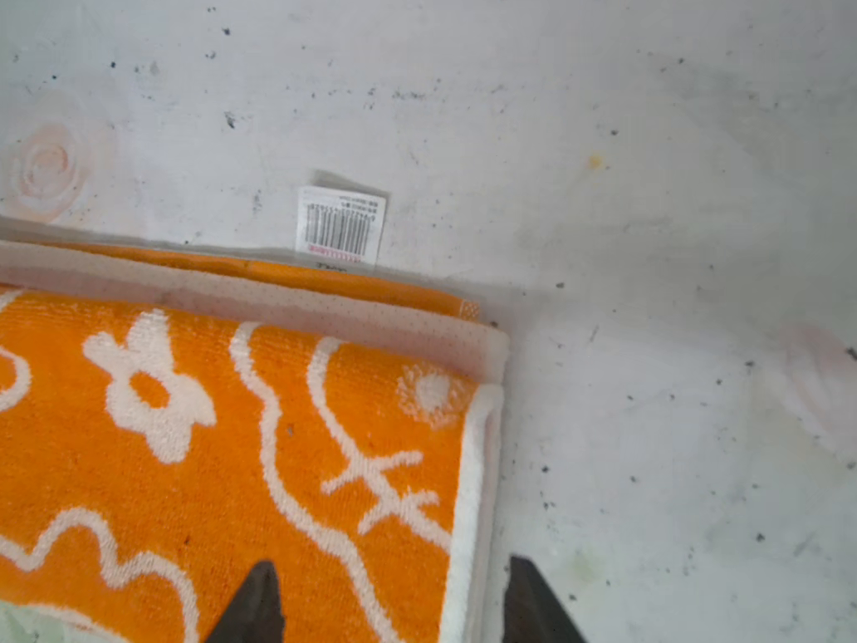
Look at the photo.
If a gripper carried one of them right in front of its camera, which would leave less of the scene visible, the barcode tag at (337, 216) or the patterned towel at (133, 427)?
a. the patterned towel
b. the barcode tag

a

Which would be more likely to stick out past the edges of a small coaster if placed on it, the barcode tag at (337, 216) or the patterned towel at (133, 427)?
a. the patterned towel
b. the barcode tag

a

